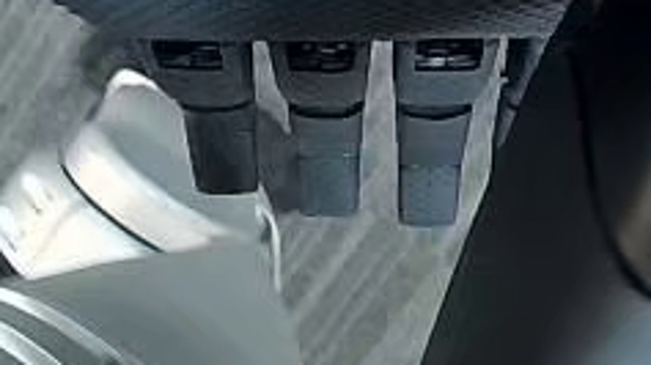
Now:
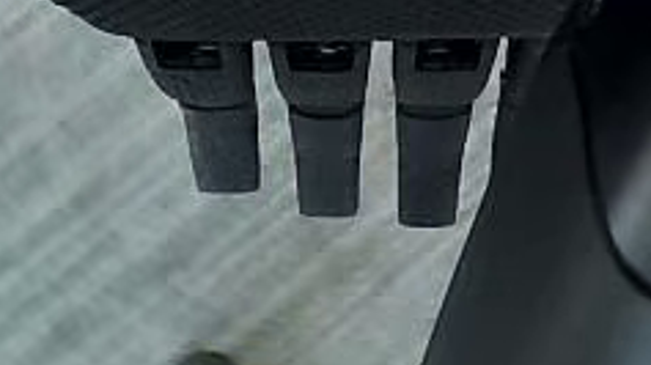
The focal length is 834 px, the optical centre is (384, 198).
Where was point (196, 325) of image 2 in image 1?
hidden
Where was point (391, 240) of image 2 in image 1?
out of view
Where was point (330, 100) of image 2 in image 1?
on the gripper
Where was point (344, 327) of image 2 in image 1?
out of view
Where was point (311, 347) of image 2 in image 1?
hidden
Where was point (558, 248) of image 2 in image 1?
on the gripper
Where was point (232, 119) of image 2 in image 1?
on the gripper
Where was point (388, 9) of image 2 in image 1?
on the gripper
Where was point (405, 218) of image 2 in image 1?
on the gripper
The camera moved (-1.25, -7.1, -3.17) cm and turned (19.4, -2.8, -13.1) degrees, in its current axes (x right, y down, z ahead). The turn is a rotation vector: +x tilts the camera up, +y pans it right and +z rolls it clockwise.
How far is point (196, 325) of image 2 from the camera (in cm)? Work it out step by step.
Match in image 1: hidden, so can't triangulate
Estimated depth ≈ 66.7 cm
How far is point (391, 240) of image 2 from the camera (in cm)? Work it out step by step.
Match in image 1: out of view, so can't triangulate
Estimated depth ≈ 68.8 cm
